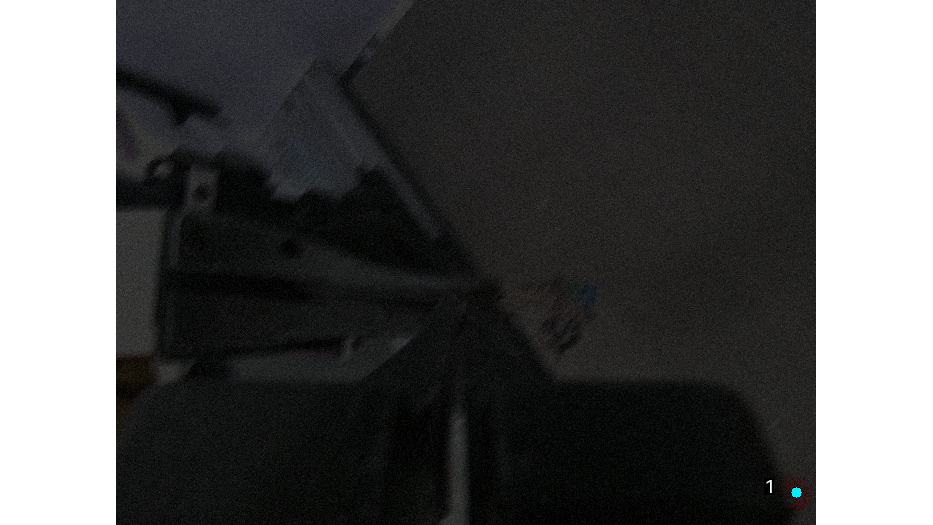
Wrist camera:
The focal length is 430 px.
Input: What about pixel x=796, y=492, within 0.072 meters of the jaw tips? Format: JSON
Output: {"value": false}
